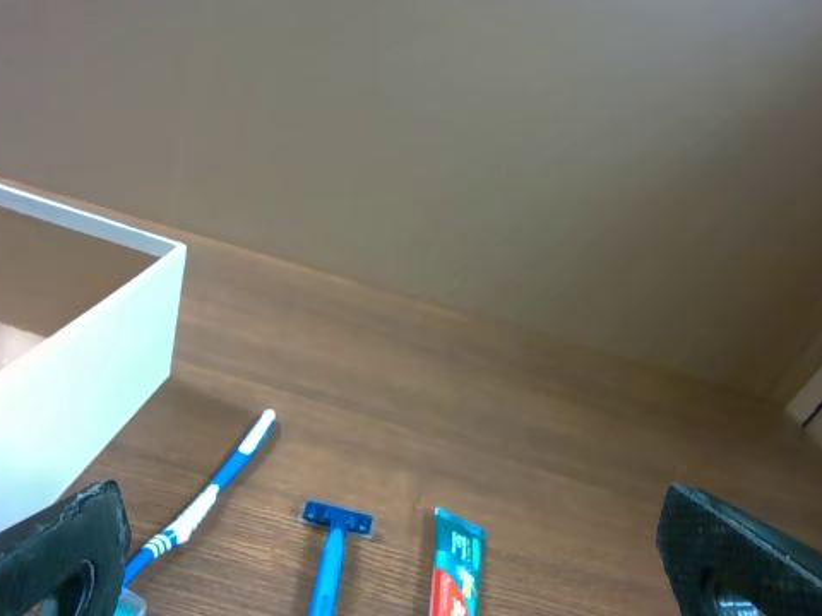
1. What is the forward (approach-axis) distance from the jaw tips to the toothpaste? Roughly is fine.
approximately 17 cm
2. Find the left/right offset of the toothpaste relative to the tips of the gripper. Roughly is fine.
3 cm right
